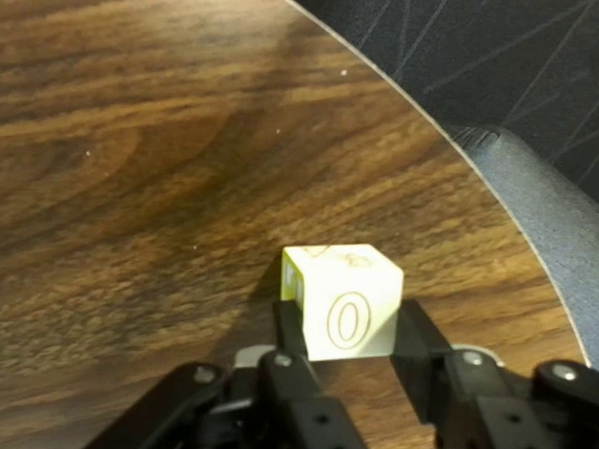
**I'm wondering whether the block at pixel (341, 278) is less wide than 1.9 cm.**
Nope.

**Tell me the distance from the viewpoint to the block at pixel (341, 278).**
~16 cm.

